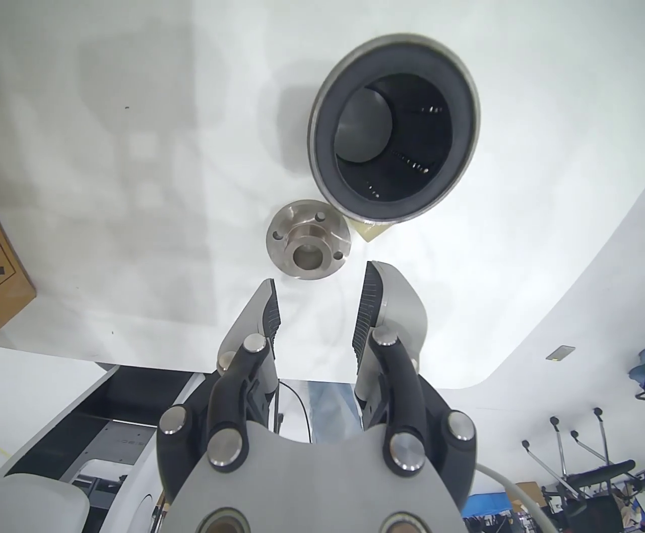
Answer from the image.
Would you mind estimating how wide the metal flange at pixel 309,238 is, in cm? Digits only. 5.5
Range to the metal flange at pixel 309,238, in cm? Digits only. 14.7
